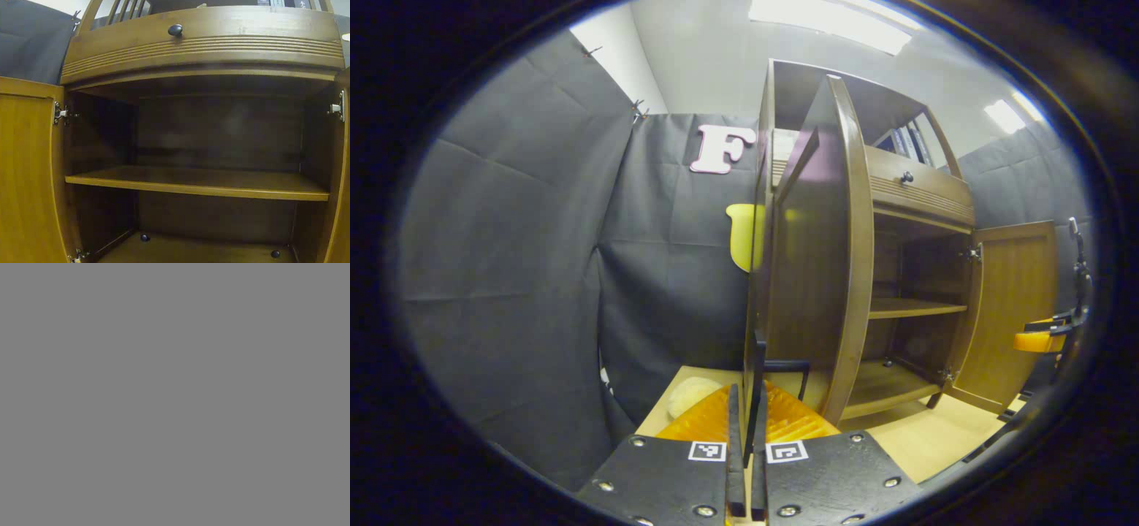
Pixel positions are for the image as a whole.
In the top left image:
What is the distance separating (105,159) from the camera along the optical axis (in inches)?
23.61

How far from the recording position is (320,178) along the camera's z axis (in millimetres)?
366

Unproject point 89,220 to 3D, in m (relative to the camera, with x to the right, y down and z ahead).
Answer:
(-0.230, 0.241, 0.520)

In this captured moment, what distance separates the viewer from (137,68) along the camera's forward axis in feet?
1.31

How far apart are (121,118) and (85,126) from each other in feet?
0.52

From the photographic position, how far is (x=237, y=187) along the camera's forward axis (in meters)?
0.35

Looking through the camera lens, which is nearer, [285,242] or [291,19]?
[291,19]

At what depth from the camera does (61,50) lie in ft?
3.06

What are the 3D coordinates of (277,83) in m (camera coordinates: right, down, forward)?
(0.189, -0.113, 0.407)

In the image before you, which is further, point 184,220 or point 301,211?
point 184,220

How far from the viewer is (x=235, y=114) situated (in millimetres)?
653

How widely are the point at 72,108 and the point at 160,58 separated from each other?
0.24m

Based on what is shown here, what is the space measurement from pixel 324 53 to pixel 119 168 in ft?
1.80

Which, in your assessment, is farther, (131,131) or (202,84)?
(131,131)

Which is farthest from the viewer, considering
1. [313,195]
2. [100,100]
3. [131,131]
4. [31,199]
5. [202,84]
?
[131,131]

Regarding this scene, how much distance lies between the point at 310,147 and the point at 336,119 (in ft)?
0.65

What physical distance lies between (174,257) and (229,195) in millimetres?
356

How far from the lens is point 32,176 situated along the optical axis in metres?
0.38

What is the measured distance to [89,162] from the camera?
542mm

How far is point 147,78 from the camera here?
39.7cm

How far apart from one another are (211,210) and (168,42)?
0.55 meters

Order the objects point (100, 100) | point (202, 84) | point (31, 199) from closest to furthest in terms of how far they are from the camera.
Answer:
1. point (31, 199)
2. point (202, 84)
3. point (100, 100)

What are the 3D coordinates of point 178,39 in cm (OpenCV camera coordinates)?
(-0.1, -18.6, 38.3)
